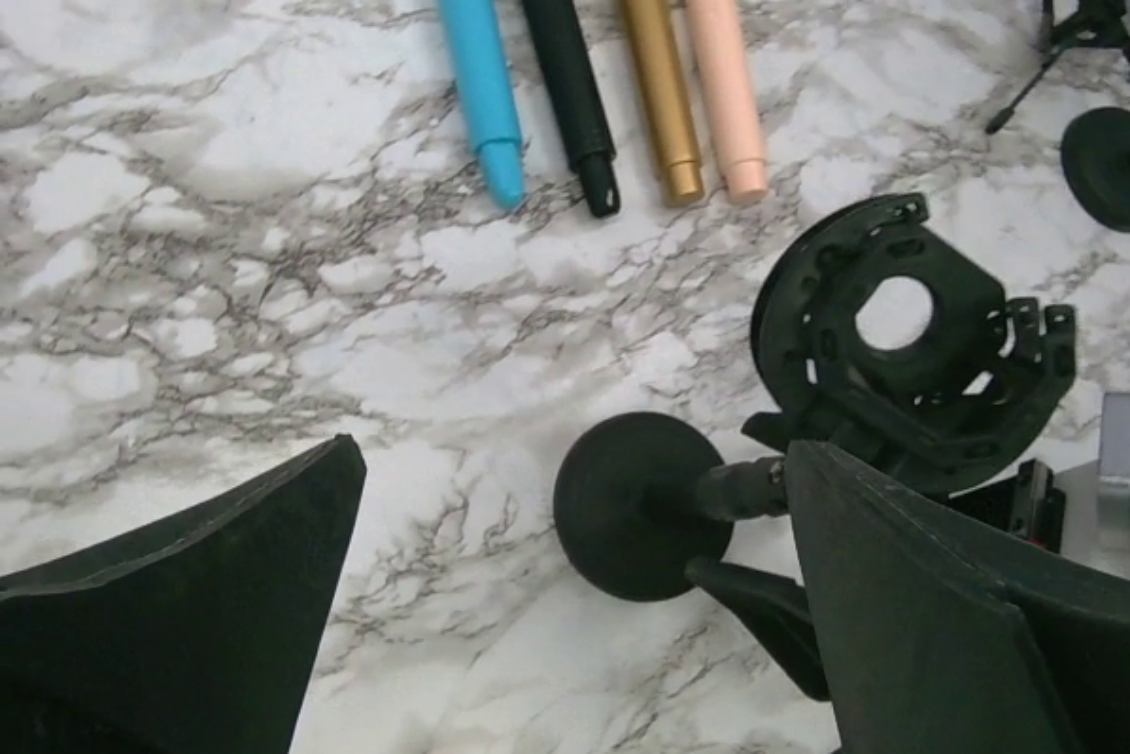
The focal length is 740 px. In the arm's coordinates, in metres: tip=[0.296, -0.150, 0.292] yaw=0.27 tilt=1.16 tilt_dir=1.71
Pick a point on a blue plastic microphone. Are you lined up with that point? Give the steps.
Blue plastic microphone: pixel (477, 17)
Going straight down, the gripper lands at: (454, 532)
Error right in the picture ≈ -0.006 m (measured in the arm's xy plane; from this camera angle, the point appears right of the landing spot)
Error up in the picture ≈ 0.300 m
Picture right, in the arm's axes = (cos(yaw), sin(yaw)) = (cos(0.27), sin(0.27)) = (0.964, 0.267)
Picture up, in the arm's axes = (-sin(yaw), cos(yaw)) = (-0.267, 0.964)
Move = error right * picture right + error up * picture up = -0.006 * (0.964, 0.267) + 0.300 * (-0.267, 0.964) = (-0.086, 0.288) m
New position = tip + move = (0.296, -0.150) + (-0.086, 0.288) = (0.210, 0.138) m
Length of the move = sqrt((-0.086)^2 + 0.288^2) = 0.301 m
Lined up (within 0.02 m)? 0.301 >= 0.02, so no
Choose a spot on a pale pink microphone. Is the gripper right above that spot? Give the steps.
Pale pink microphone: pixel (749, 174)
Going straight down, the gripper lands at: (454, 532)
Error right in the picture ≈ 0.174 m
Error up in the picture ≈ 0.229 m
Picture right, in the arm's axes = (cos(yaw), sin(yaw)) = (cos(0.27), sin(0.27)) = (0.964, 0.267)
Picture up, in the arm's axes = (-sin(yaw), cos(yaw)) = (-0.267, 0.964)
Move = error right * picture right + error up * picture up = 0.174 * (0.964, 0.267) + 0.229 * (-0.267, 0.964) = (0.107, 0.267) m
New position = tip + move = (0.296, -0.150) + (0.107, 0.267) = (0.403, 0.117) m
Length of the move = sqrt(0.107^2 + 0.267^2) = 0.288 m
Lined up (within 0.02 m)? 0.288 >= 0.02, so no
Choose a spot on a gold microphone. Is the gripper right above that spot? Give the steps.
Gold microphone: pixel (639, 10)
Going straight down, the gripper lands at: (454, 532)
Error right in the picture ≈ 0.097 m
Error up in the picture ≈ 0.331 m
Picture right, in the arm's axes = (cos(yaw), sin(yaw)) = (cos(0.27), sin(0.27)) = (0.964, 0.267)
Picture up, in the arm's axes = (-sin(yaw), cos(yaw)) = (-0.267, 0.964)
Move = error right * picture right + error up * picture up = 0.097 * (0.964, 0.267) + 0.331 * (-0.267, 0.964) = (0.005, 0.345) m
New position = tip + move = (0.296, -0.150) + (0.005, 0.345) = (0.301, 0.195) m
Length of the move = sqrt(0.005^2 + 0.345^2) = 0.345 m
Lined up (within 0.02 m)? 0.345 >= 0.02, so no
